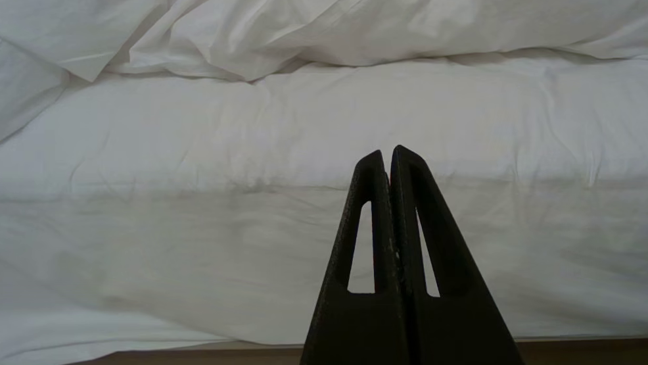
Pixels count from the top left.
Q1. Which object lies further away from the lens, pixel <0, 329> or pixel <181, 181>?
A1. Looks like pixel <0, 329>.

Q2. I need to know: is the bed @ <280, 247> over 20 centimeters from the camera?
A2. Yes

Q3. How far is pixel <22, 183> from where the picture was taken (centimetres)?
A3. Close to 43.0 centimeters.

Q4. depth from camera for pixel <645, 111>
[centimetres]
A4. Roughly 40.3 centimeters.

